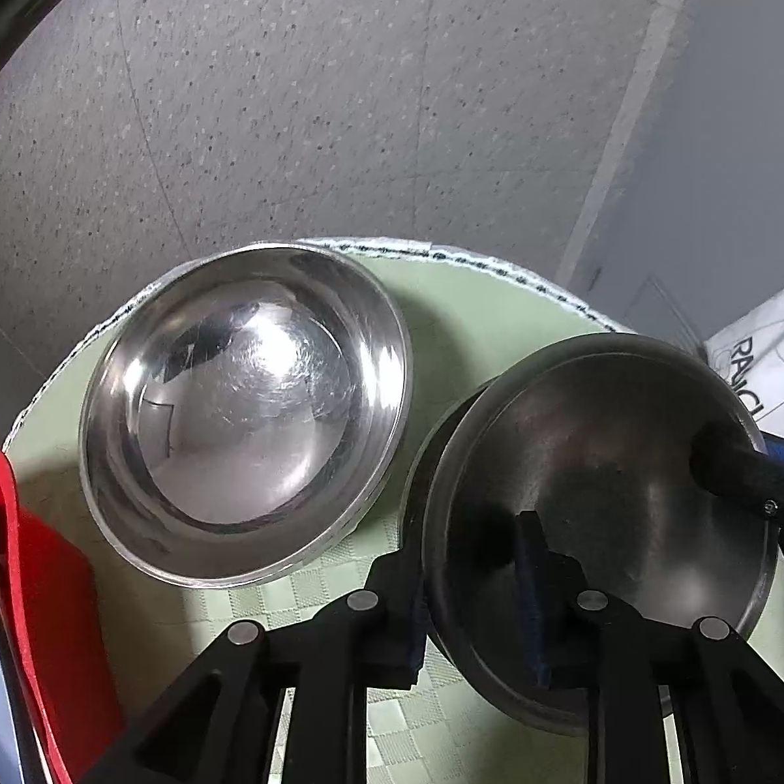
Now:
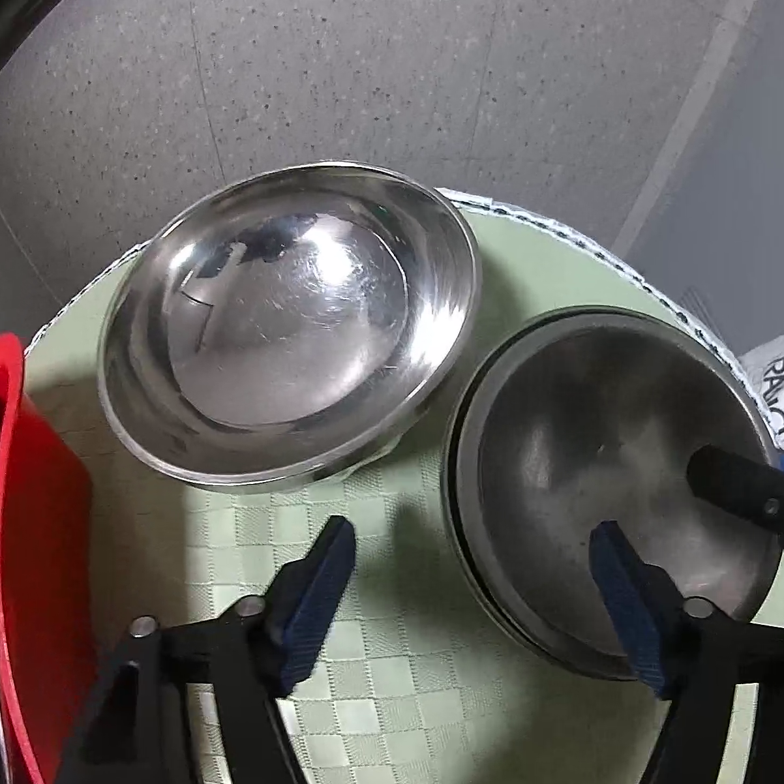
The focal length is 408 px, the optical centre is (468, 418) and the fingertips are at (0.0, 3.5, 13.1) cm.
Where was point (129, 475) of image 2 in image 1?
[128, 568]
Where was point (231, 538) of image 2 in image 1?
[227, 611]
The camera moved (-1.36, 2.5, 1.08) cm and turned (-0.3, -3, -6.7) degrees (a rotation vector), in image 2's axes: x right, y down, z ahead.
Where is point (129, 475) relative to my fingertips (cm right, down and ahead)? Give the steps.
In image 1: (128, 568)
Lens distortion: too large to triangulate
Depth by eye ~ 14.1 cm
Right of the camera ~ -16.0 cm
Down from the camera ~ 2.7 cm
From the fingertips = (right, down, depth) - fingertips = (-16.0, 2.7, 14.1) - (0.0, 3.5, 13.1) = (-16.0, -0.8, 1.0) cm
Is that point where the fingertips would close? no
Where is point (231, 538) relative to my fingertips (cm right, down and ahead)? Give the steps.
In image 1: (227, 611)
Lens distortion: too large to triangulate
Depth by eye ~ 14.1 cm
Right of the camera ~ -9.7 cm
Down from the camera ~ 4.9 cm
From the fingertips = (right, down, depth) - fingertips = (-9.7, 4.9, 14.1) - (0.0, 3.5, 13.1) = (-9.7, 1.4, 1.0) cm
Is that point where the fingertips would close? no
